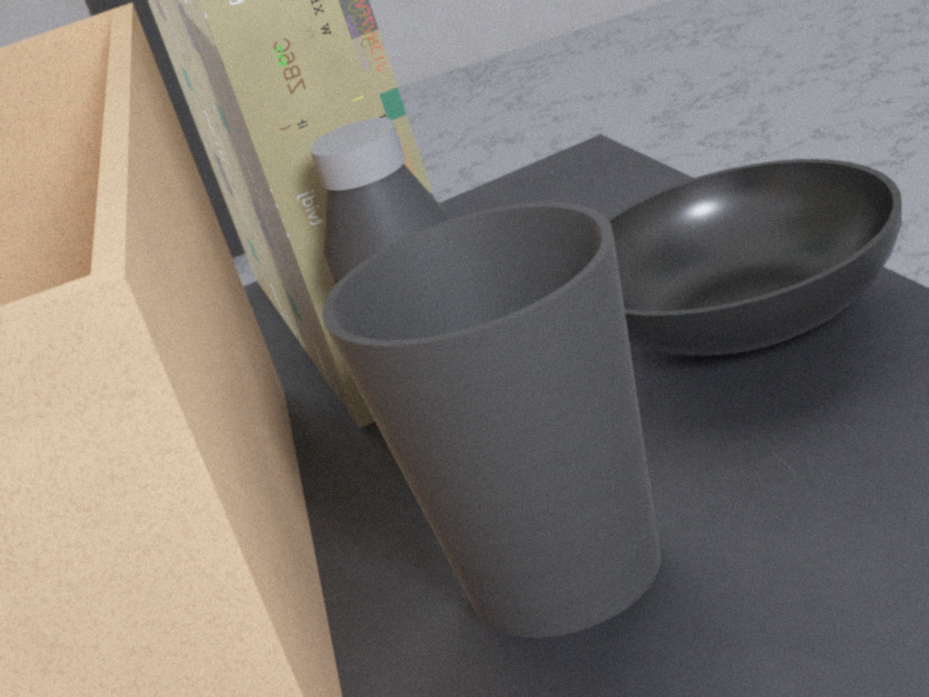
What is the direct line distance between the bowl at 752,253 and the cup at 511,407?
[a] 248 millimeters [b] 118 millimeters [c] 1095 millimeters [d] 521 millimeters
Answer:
[a] 248 millimeters
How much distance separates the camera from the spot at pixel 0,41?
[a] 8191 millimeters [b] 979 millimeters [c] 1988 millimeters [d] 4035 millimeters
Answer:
[d] 4035 millimeters
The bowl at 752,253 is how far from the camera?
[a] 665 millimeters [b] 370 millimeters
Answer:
[a] 665 millimeters
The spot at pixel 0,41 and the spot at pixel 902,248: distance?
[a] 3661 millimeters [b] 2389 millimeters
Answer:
[b] 2389 millimeters
